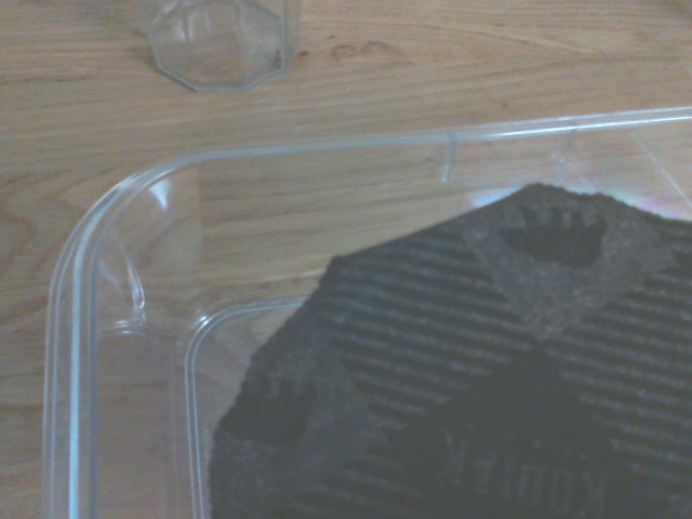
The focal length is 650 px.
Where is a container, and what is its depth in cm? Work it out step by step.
Location: (227, 45)
Edges: (151, 45), (296, 45)
Apparent size = 296 − 151 = 145 px
True size ≈ 6.3 cm
Depth = focal length × true size ÷ apparent size = 650 × 6.3 ÷ 145 = 28.2 cm
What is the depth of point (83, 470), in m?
0.14
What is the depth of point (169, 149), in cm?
27.5
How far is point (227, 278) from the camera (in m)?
0.24
